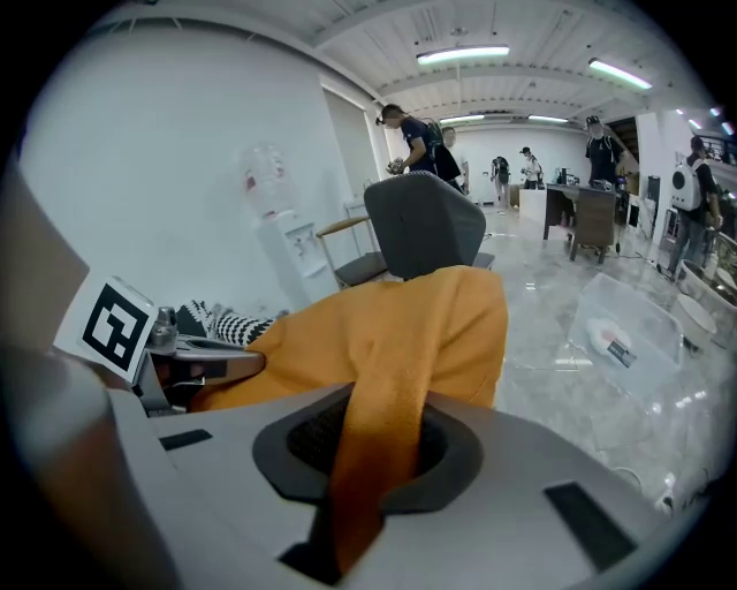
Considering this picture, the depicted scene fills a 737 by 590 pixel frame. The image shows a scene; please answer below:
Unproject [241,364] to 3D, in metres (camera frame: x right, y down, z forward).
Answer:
(-0.142, 0.074, 0.158)

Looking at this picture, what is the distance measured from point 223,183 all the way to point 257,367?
4.268 ft

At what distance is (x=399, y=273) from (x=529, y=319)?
0.917 meters

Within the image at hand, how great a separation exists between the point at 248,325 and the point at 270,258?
82.0 cm

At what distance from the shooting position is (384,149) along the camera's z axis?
331.7 centimetres

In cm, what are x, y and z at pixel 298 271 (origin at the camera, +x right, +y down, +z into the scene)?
(-47.1, -16.3, 107.4)

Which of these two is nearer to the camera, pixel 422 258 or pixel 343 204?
pixel 422 258

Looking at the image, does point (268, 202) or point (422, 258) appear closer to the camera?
point (422, 258)

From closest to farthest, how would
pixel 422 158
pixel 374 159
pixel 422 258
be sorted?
1. pixel 422 258
2. pixel 422 158
3. pixel 374 159

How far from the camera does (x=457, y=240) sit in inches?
18.37

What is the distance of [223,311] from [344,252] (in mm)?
1506

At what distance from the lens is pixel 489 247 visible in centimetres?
206.9

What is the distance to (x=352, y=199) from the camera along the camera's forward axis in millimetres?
2004

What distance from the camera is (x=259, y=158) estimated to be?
2.598 ft

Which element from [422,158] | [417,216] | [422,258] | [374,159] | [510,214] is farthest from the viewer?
[510,214]

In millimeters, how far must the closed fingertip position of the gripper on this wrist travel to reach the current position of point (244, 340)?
503

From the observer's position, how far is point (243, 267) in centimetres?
99.3

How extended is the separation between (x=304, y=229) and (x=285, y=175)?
1.259 feet

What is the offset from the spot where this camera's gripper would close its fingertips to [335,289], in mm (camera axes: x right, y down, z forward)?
(-278, -106, 1257)

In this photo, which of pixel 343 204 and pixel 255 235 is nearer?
pixel 255 235

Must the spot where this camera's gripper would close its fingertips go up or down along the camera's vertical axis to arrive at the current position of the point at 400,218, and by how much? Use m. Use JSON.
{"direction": "up", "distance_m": 0.313}

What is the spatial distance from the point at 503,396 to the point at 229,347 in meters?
0.926

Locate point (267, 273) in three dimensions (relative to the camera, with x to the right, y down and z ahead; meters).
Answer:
(-0.754, -0.166, 1.154)

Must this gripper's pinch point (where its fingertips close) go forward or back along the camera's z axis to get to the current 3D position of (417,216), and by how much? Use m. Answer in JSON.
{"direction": "forward", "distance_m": 0.390}

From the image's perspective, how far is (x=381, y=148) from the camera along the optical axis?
3.255 meters

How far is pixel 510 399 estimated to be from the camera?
1.846ft

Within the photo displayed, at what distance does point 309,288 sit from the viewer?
1.149m
